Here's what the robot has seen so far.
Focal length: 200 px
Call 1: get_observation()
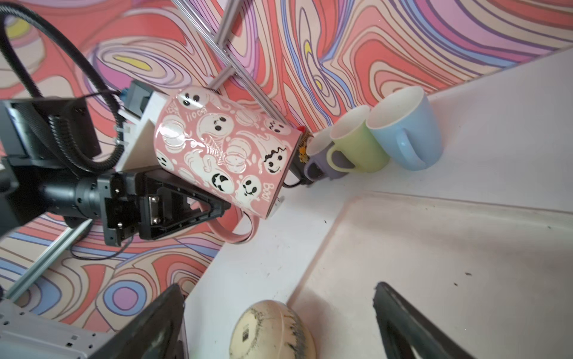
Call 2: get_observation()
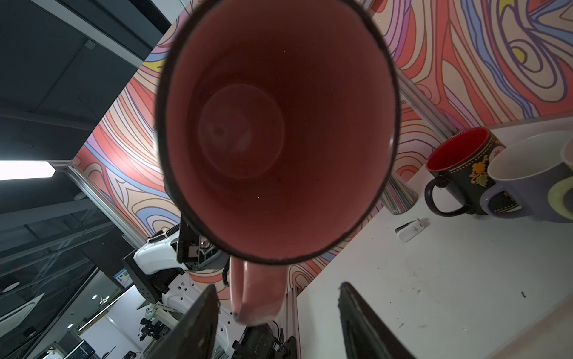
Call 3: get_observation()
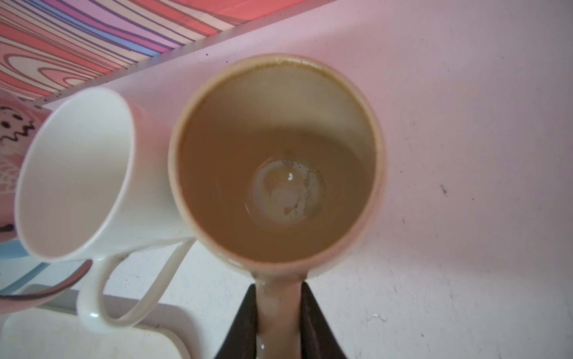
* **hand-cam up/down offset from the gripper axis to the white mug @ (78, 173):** up: 3.4 cm
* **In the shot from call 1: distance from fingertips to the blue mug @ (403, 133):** 26.4 cm
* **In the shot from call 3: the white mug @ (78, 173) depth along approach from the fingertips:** 5.3 cm
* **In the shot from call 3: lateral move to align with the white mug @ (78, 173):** left: 12.1 cm
